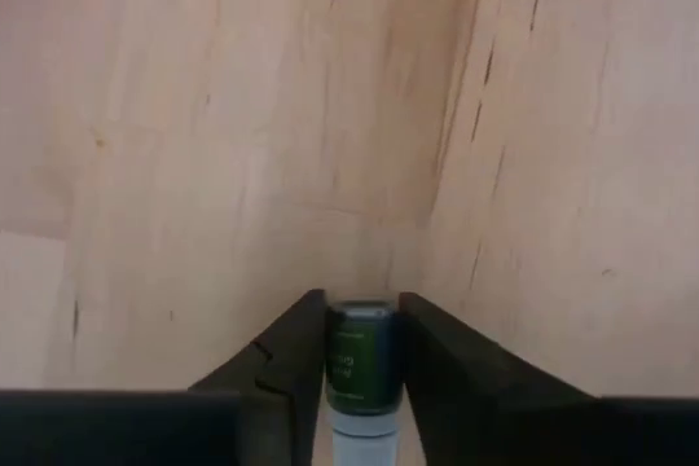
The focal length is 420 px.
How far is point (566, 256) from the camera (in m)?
0.109
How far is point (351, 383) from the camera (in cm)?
9.2
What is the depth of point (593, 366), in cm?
10.9
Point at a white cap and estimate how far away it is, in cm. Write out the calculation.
Location: (365, 434)
Opposite edges: (333, 437), (398, 437)
Span in the image = 398 - 333 = 65 px
Physical span ~ 1.5 cm
Depth = focal length * physical span / span in the image = 420 * 1.5 / 65 = 9.7 cm
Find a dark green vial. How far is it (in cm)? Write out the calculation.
Location: (363, 321)
Opposite edges: (363, 302), (363, 414)
Span in the image = 414 - 302 = 112 px
Physical span ~ 2.5 cm
Depth = focal length * physical span / span in the image = 420 * 2.5 / 112 = 9.4 cm
